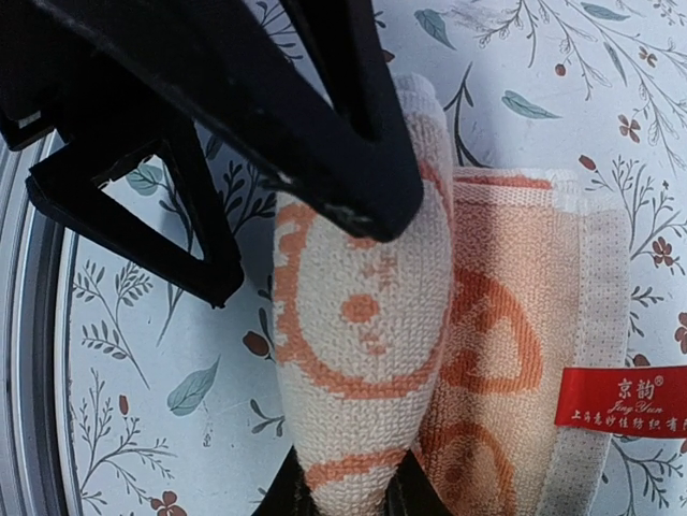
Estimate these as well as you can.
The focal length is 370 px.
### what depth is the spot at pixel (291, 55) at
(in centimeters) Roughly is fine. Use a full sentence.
Measured from the camera, the spot at pixel (291, 55) is 15 centimeters away.

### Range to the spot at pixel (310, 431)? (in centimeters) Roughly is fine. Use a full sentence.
The estimated depth of the spot at pixel (310, 431) from the camera is 6 centimeters.

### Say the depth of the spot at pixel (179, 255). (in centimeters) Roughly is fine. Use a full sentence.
The depth of the spot at pixel (179, 255) is 11 centimeters.

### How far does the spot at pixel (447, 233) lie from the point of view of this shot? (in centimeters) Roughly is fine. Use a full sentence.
The spot at pixel (447, 233) sits 8 centimeters from the camera.

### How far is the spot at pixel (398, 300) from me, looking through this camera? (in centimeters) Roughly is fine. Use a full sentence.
From the lens, the spot at pixel (398, 300) is about 7 centimeters away.

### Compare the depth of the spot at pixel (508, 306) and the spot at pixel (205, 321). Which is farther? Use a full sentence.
Of the spot at pixel (508, 306) and the spot at pixel (205, 321), the one with the larger depth is the spot at pixel (205, 321).

